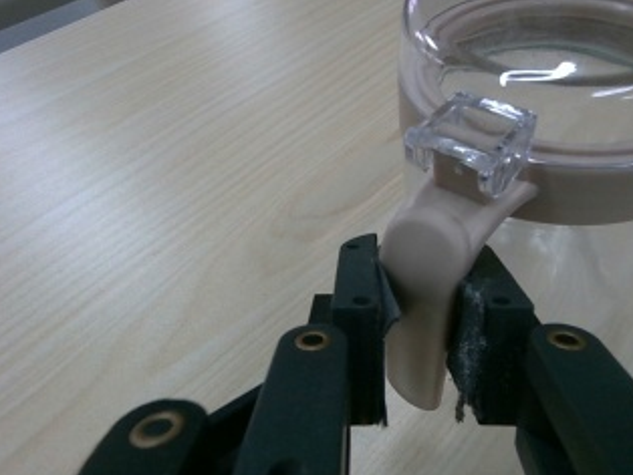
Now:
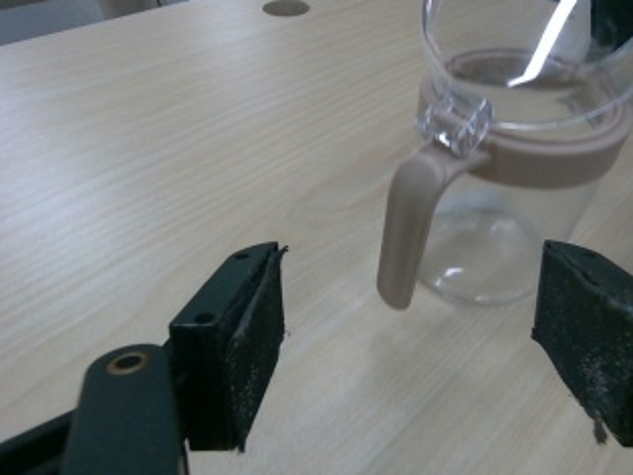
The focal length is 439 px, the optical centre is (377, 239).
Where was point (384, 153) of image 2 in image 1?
[381, 135]
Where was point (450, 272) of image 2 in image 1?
hidden
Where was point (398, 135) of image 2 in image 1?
[396, 110]
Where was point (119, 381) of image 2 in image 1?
on the gripper
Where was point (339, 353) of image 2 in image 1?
hidden
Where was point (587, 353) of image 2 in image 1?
on the gripper
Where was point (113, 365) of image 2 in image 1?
on the gripper
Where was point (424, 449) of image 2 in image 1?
out of view
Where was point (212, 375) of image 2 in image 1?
on the gripper
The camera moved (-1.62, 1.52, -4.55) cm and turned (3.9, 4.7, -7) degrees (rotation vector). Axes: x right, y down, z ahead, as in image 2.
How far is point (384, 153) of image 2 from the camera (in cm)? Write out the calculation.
Same point in image 1: (381, 135)
Lens distortion: small
Corrected for the turn = (381, 135) rotated by (-3.9, -4.7, 7) degrees = (356, 165)
Shift in x = 356 - 384 = -28 px
Pixels from centre = 356 - 377 = -21 px
Depth = (focal length × move right - pixels from centre × move ahead) / shift = (439 × (-1.62) - (-21) × (-4.55)) / (-28) = (-711.18 - 95.55) / (-28) = -806.73 / (-28) = 28.8 cm
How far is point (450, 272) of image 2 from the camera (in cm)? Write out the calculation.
Same point in image 1: hidden, so can't triangulate
Estimated depth ≈ 19.7 cm
